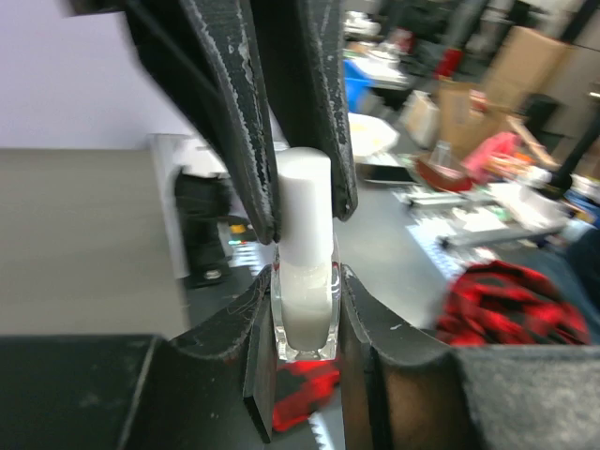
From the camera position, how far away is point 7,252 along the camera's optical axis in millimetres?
496

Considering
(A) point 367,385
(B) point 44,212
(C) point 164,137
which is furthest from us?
(C) point 164,137

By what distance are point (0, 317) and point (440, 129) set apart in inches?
111.09

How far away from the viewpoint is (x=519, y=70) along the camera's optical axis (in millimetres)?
3289

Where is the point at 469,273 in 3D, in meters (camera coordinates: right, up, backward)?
(0.278, -0.081, -0.616)

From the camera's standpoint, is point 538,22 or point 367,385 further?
point 538,22

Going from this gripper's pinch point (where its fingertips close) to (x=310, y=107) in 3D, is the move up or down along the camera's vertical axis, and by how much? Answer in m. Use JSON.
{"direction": "up", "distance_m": 0.049}

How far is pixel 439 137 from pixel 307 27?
2.942 m

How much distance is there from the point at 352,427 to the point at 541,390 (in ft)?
0.201

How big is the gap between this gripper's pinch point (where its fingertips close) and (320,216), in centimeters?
5.7

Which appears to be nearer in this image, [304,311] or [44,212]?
[304,311]

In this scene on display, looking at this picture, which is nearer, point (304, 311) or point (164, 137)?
point (304, 311)

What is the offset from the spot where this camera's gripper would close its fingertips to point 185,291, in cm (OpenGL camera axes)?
(-17.2, -7.4, -37.2)

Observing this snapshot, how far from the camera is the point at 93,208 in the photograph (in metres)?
0.593

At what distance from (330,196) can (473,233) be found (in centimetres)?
77.2

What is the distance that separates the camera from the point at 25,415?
30 mm

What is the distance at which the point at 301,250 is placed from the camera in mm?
100

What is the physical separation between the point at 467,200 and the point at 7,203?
0.920 metres

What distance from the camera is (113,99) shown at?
27.12 inches

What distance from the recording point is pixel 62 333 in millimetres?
437

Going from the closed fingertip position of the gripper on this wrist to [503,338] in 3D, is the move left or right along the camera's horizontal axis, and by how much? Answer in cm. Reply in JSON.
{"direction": "right", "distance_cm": 27.5}

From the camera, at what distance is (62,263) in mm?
504

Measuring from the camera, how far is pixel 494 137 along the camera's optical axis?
2471 mm

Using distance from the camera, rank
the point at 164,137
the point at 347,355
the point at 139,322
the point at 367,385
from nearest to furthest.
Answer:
1. the point at 367,385
2. the point at 347,355
3. the point at 139,322
4. the point at 164,137

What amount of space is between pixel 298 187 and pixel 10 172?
28.16 inches

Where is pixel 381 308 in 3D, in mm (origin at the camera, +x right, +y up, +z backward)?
(21, -23, -99)

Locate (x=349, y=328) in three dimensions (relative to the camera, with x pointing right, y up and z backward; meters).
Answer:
(0.011, -0.025, -0.088)
